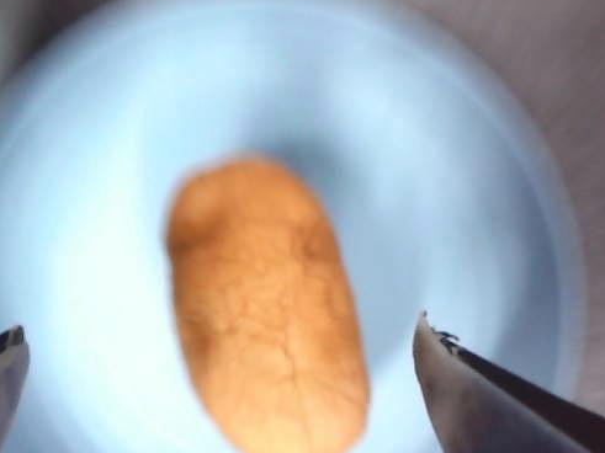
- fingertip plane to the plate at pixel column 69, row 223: 8.3 centimeters.
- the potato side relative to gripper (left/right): Right.
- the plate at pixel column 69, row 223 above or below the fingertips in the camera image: Above.
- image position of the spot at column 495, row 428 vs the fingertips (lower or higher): Lower.
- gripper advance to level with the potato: 1.8 centimeters.
